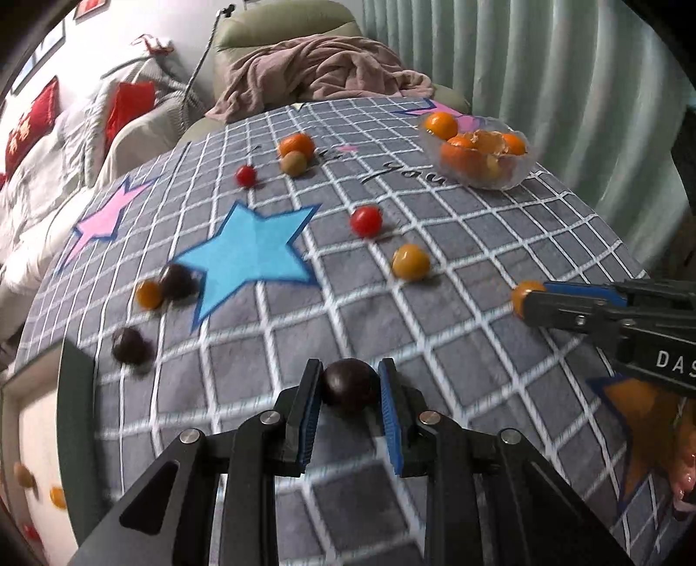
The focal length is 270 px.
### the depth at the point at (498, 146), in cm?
It's about 19.2 cm away.

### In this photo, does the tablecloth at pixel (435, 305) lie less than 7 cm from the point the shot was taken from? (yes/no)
no

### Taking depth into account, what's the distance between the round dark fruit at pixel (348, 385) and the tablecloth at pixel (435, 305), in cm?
The distance is about 7.5 cm.

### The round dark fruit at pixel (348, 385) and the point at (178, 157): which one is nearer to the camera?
The round dark fruit at pixel (348, 385), it seems.

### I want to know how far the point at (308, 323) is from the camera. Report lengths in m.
I'd estimate 0.149 m.

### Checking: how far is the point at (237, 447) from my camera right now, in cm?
About 6.3 cm.

